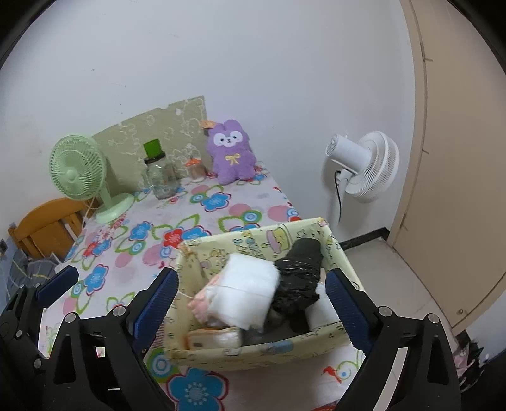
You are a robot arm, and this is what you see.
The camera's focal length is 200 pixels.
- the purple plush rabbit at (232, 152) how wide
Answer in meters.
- I'd say 0.130 meters.
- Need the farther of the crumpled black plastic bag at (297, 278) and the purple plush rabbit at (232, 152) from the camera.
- Looks like the purple plush rabbit.
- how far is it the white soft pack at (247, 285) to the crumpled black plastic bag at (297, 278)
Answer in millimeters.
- Approximately 55 millimeters.
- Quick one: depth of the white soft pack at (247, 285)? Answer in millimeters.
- Depth: 203 millimeters.
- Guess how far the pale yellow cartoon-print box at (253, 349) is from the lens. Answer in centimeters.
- Somewhere near 12.9 centimeters.
